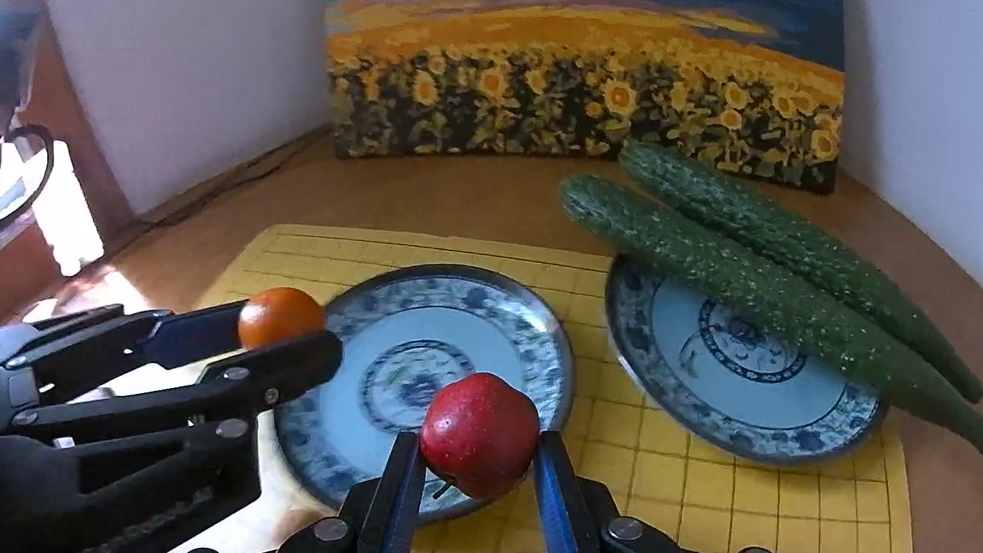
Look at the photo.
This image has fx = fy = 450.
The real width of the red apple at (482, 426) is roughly 0.029 m.
